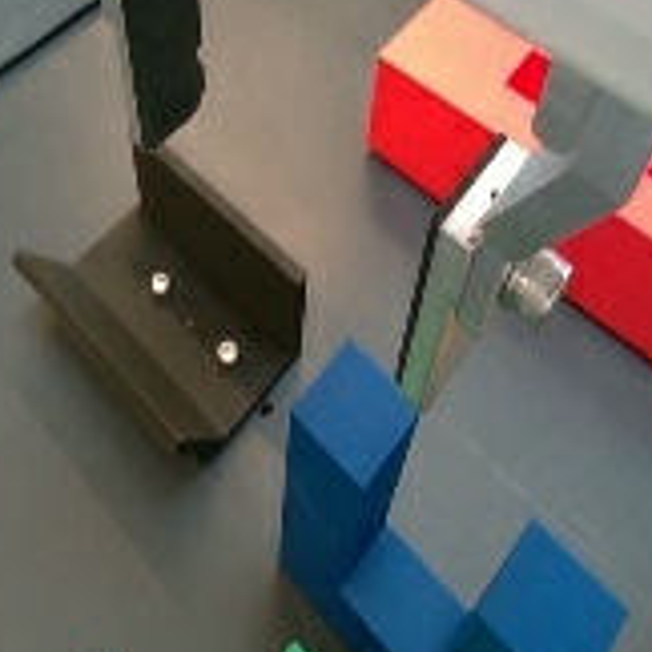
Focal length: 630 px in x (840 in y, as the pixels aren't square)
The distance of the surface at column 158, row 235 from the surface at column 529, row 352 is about 8 inches.
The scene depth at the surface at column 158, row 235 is 14 inches.
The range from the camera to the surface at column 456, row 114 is 14 inches.
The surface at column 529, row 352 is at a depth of 14 inches.
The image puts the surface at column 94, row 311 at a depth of 12 inches.
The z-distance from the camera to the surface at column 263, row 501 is 11 inches.
